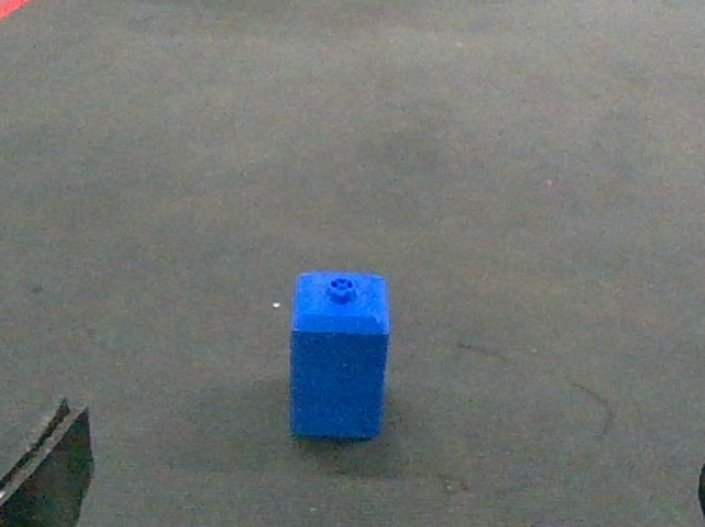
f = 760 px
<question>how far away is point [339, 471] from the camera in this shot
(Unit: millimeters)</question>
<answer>363 millimeters, roughly.</answer>
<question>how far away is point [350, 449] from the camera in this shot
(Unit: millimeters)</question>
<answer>374 millimeters, roughly.</answer>
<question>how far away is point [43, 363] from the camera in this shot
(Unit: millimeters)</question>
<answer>416 millimeters, roughly.</answer>
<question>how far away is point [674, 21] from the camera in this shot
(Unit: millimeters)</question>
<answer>1162 millimeters, roughly.</answer>
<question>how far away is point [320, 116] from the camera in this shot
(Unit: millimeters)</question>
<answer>750 millimeters, roughly.</answer>
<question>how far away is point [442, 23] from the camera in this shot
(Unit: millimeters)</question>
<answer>1081 millimeters, roughly.</answer>
